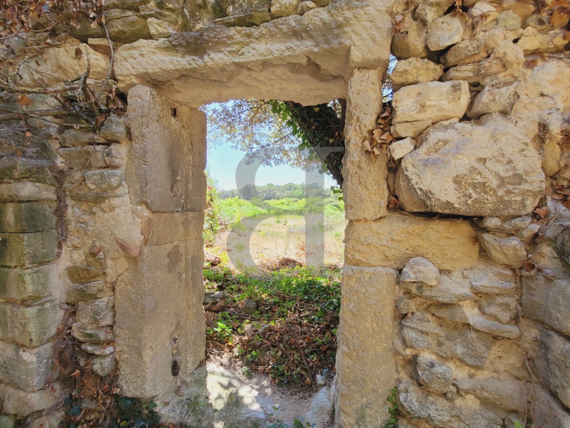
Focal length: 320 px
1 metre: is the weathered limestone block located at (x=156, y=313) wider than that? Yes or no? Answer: no
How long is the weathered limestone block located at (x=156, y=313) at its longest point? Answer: roughly 1.00 metres
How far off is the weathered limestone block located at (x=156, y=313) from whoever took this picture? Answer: roughly 2.01 metres
